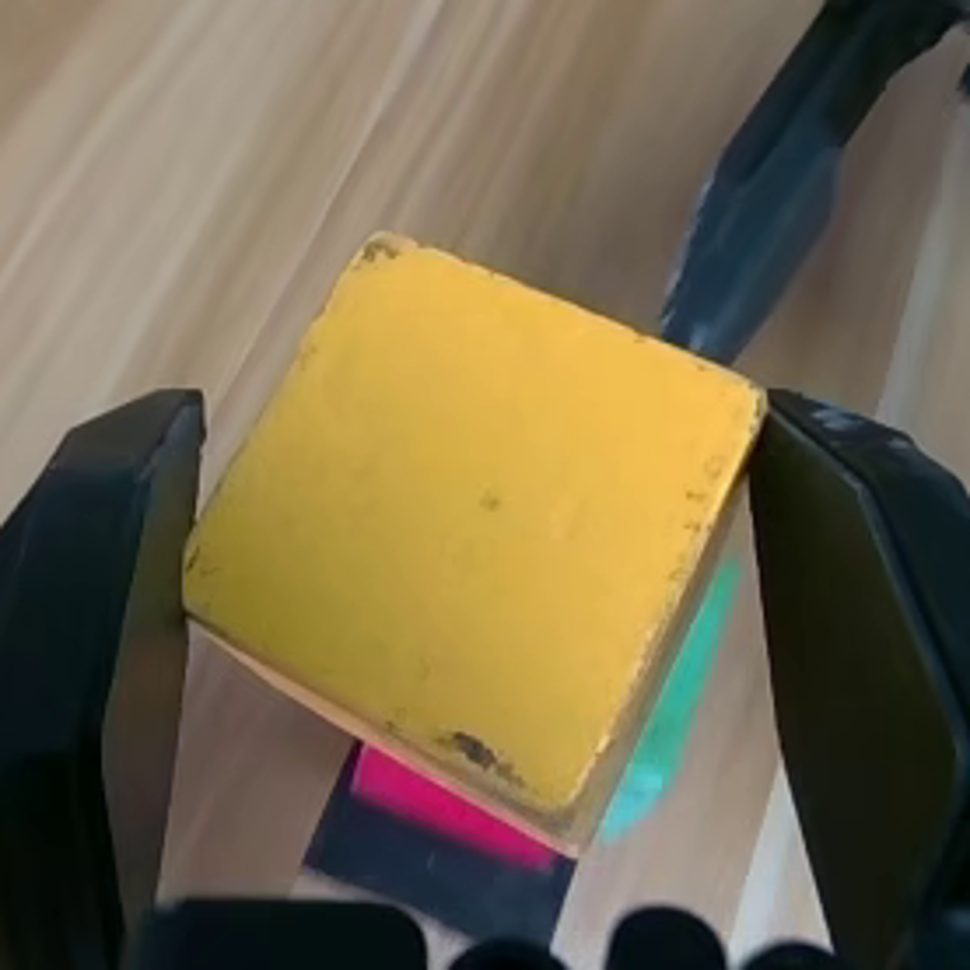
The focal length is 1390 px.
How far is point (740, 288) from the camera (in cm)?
23.2
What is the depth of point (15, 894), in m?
0.08
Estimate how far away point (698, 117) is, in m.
0.37
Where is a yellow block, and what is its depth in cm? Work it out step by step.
Location: (456, 530)
Endpoints: (367, 738), (568, 307)
Size in pixels = √((568 - 367)² + (738 - 307)²) = 476 px
Real size ≈ 4.1 cm
Distance = focal length × real size / size in pixels = 1390 × 4.1 / 476 = 12.0 cm
